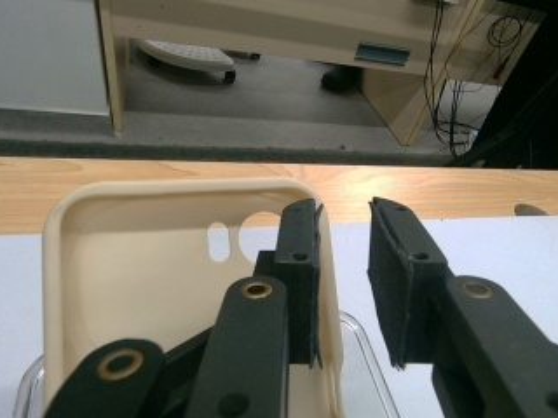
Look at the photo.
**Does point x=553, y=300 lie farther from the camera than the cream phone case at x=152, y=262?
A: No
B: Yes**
B

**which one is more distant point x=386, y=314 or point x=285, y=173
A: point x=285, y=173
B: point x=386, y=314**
A

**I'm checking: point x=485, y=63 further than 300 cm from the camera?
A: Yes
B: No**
B

